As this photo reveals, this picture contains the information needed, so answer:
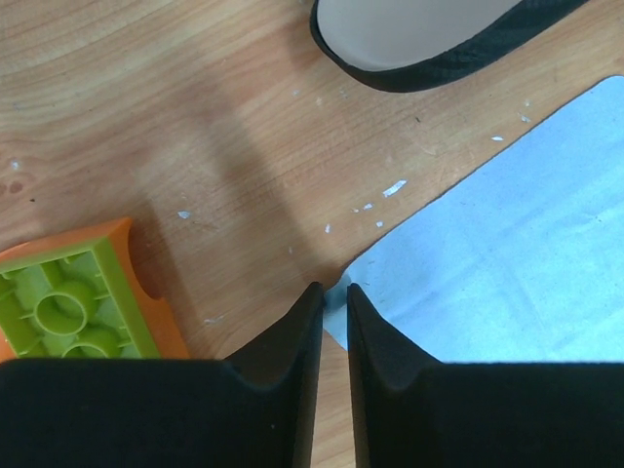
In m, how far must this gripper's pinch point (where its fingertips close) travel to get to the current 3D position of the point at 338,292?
0.005

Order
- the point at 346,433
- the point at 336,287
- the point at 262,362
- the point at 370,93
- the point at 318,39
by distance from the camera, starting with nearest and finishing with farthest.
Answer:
the point at 262,362 → the point at 318,39 → the point at 370,93 → the point at 336,287 → the point at 346,433

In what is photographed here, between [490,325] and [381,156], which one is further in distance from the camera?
[490,325]

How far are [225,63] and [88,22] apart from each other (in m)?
0.039

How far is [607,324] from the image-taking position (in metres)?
0.166

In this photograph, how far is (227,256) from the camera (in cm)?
14.6

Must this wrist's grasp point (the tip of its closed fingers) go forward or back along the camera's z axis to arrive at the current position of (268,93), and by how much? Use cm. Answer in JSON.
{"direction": "back", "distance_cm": 1.9}

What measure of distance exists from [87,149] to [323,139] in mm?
73

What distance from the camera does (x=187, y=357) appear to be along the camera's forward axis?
0.496 ft

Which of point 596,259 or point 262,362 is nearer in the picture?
point 262,362

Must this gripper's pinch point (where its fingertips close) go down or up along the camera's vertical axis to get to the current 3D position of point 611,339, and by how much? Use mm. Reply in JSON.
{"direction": "down", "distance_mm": 24}

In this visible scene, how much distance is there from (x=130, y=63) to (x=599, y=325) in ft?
0.643

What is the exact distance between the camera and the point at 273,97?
0.427 feet

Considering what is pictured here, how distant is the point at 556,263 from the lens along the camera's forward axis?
0.155m

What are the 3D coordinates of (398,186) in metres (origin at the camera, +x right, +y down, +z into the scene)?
(0.029, -0.016, 0.142)

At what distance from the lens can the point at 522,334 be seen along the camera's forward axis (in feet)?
0.539

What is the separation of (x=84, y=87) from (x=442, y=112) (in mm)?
109

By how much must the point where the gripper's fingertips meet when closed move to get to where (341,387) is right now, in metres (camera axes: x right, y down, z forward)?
(0.005, 0.041, 0.018)

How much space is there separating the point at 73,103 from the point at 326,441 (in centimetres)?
15.4

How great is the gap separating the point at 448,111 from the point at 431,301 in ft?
0.226

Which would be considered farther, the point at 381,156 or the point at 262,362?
the point at 381,156

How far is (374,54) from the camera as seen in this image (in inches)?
3.71

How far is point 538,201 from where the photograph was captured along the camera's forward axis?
146 mm

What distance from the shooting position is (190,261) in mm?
146

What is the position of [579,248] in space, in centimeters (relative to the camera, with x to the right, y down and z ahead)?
(10.2, 0.5, 15.3)

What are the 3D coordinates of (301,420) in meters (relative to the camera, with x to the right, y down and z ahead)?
(-0.002, 0.032, 0.072)

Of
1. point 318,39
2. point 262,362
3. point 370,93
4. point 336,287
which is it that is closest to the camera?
point 262,362
